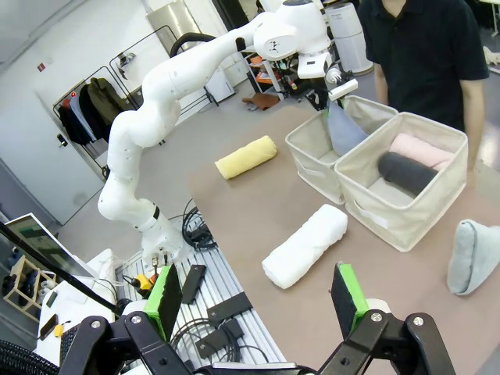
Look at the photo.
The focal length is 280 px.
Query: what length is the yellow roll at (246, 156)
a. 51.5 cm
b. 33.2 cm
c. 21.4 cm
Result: c
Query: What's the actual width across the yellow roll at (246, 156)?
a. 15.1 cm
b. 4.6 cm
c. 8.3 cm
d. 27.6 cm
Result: c
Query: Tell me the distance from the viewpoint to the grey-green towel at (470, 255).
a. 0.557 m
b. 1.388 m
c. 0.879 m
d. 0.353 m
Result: d
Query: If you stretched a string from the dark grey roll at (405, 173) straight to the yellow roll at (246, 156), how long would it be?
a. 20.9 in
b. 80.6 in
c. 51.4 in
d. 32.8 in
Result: a
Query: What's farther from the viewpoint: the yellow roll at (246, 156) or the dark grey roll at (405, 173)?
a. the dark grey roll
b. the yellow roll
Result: b
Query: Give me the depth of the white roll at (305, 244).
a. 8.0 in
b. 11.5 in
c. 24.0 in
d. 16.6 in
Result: c
